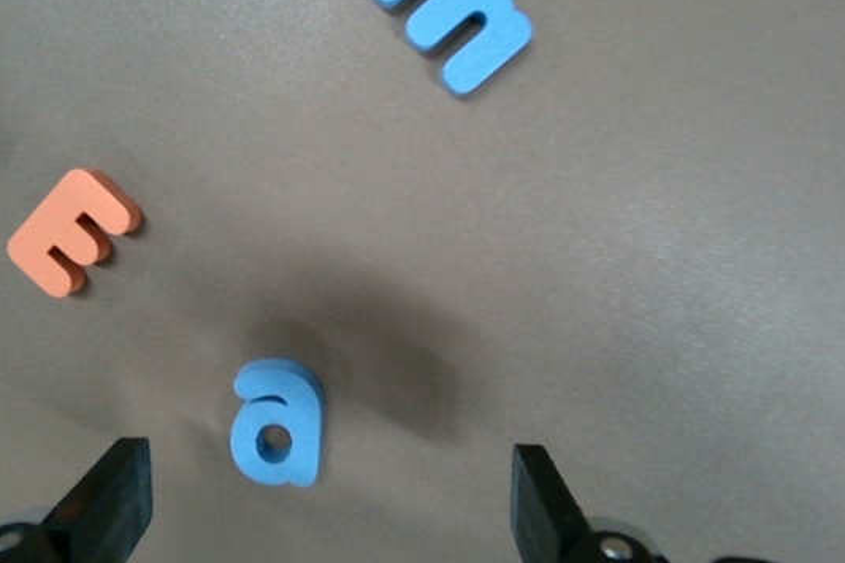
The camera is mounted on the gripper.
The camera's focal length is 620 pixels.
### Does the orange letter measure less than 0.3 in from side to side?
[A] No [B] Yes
[A] No

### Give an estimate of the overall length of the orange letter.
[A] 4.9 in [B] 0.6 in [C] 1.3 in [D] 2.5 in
[C] 1.3 in

